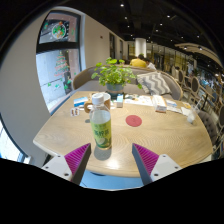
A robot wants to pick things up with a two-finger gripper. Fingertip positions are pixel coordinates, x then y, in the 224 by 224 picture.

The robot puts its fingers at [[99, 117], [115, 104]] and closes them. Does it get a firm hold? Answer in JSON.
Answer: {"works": false, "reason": "misses"}

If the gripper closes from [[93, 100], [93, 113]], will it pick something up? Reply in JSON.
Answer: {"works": true}

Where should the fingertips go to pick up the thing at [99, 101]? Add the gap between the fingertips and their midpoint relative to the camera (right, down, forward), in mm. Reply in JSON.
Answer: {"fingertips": [[90, 102], [109, 109]], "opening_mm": 65, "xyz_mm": [-37, -16, 238]}

